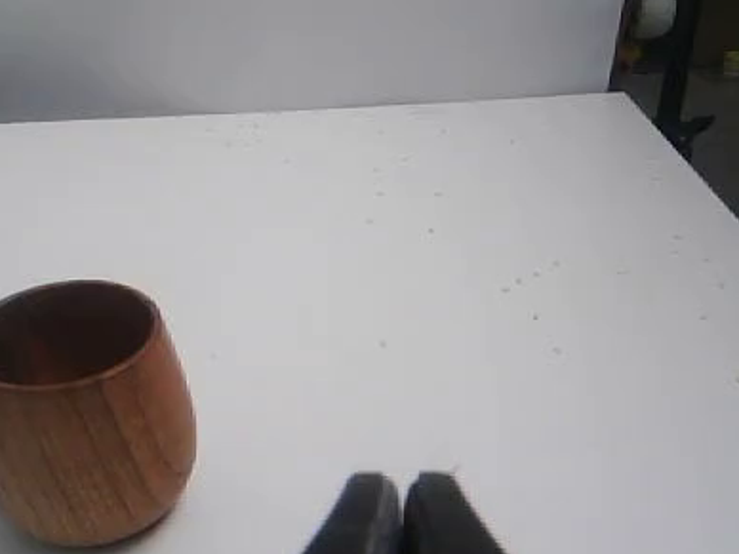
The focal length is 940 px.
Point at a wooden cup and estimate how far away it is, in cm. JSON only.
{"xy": [77, 408], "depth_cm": 29.5}
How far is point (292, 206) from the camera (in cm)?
56.5
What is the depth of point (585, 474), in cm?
37.4
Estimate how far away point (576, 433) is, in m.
0.395
